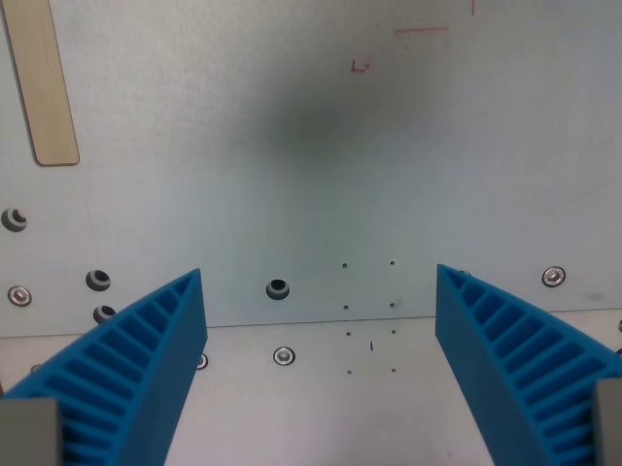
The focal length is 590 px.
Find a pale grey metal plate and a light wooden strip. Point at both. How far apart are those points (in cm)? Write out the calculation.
Pale grey metal plate: pixel (321, 165), depth ~ 44.7 cm
Light wooden strip: pixel (41, 83), depth ~ 41.5 cm
Difference across the image ~ 20.2 cm
Depth difference = 44.7 - 41.5 = 3.2 cm
Total distance = sqrt(difference across the image**2 + depth difference**2) = sqrt(20.2**2 + 3.2**2) = 20.5 cm
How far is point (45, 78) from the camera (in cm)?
41.4
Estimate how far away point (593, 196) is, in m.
0.465
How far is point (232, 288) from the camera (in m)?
0.490
